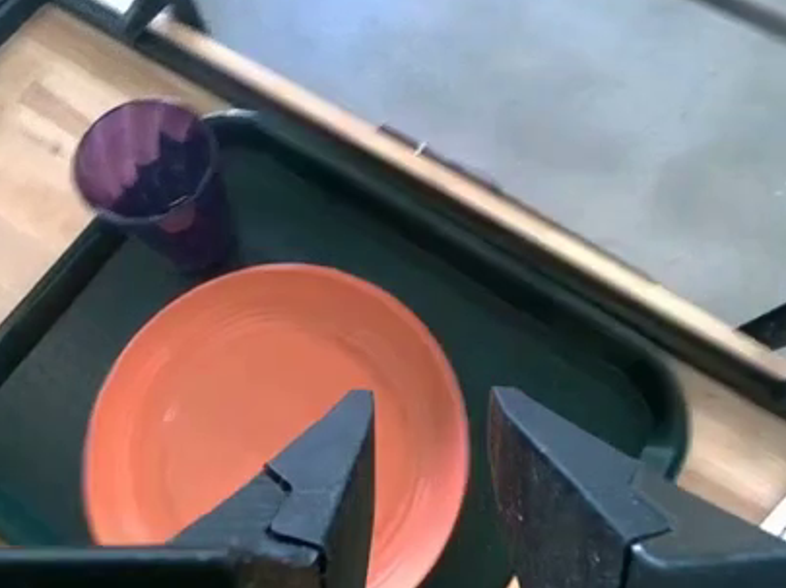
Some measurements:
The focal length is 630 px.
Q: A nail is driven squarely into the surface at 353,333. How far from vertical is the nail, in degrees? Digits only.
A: 34
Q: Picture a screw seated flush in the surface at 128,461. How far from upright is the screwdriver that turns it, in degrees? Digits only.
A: 42
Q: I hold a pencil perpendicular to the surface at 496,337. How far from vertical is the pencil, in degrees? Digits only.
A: 1
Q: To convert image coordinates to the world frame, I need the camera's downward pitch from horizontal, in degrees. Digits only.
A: 71
